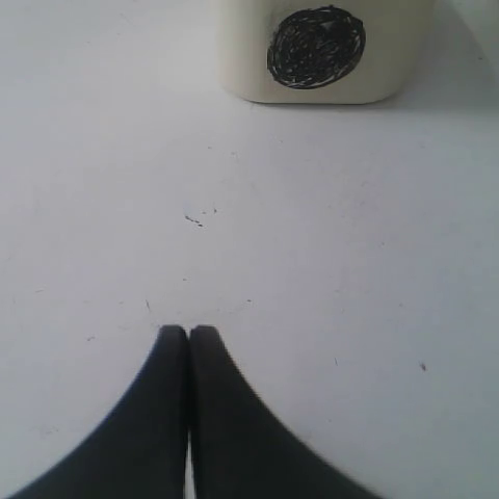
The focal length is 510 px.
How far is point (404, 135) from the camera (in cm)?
37.7
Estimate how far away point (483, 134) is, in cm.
37.7
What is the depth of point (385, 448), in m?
0.220
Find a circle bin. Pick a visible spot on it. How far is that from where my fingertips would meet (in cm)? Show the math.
Where the fingertips would meet: pixel (188, 362), depth ≈ 12.0 cm
Circle bin: pixel (318, 46), depth ≈ 36.0 cm
Ahead = object depth - fingertip depth = 36.0 - 12.0 = 24.0 cm
Right of the fingertips ≈ 9.5 cm
Down from the fingertips ≈ -15.8 cm
Distance = √(ahead² + right² + down²) = √(24.0² + 9.5² + (-15.8)²) = 30.3 cm
